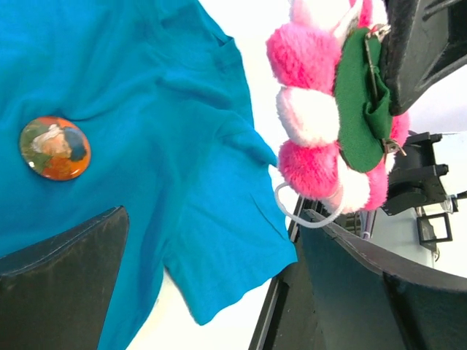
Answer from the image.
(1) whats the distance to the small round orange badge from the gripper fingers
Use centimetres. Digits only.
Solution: 12.1
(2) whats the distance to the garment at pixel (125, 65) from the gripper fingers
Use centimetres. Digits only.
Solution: 17.0
